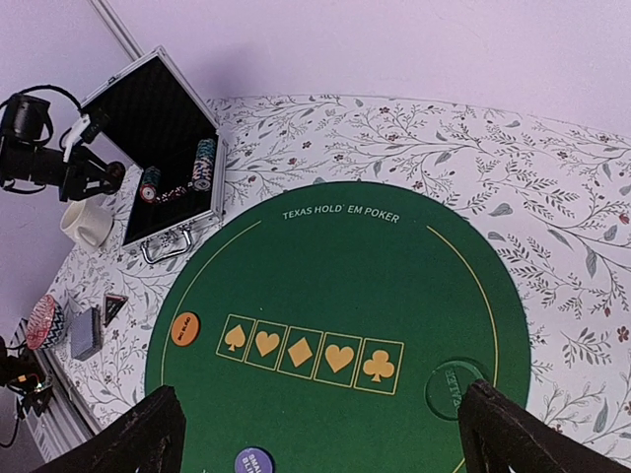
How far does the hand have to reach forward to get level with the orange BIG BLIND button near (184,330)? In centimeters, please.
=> about 26.6 centimeters
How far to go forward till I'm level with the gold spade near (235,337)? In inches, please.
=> about 9.6 inches
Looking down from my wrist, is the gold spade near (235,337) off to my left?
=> yes
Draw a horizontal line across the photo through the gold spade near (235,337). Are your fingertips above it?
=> no
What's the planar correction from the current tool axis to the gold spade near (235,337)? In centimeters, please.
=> 10.2 centimeters left, 19.6 centimeters down
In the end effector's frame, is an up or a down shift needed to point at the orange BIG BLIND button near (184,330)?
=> down
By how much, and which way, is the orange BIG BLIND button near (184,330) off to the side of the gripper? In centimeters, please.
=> 18.1 centimeters left
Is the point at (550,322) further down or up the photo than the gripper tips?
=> up
